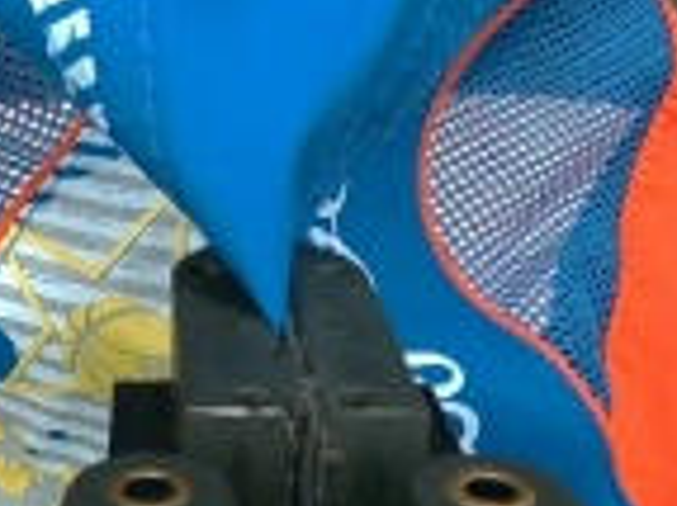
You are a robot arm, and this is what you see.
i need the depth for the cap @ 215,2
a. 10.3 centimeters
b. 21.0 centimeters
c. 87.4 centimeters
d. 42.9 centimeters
a
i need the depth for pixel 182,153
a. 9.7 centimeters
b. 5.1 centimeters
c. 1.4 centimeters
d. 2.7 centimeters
a
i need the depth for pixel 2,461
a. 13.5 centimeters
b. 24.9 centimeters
a
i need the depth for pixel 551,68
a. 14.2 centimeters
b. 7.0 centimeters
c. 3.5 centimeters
a
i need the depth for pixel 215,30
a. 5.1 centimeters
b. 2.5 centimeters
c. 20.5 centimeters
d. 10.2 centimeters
d
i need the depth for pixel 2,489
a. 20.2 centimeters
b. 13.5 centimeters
b
